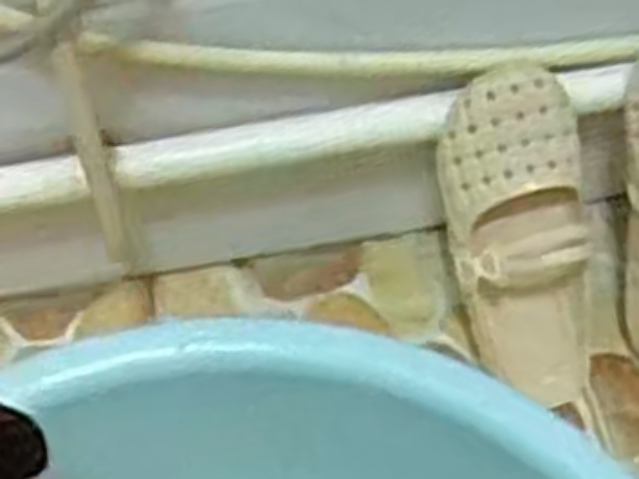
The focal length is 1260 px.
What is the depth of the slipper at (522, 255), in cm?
85.3
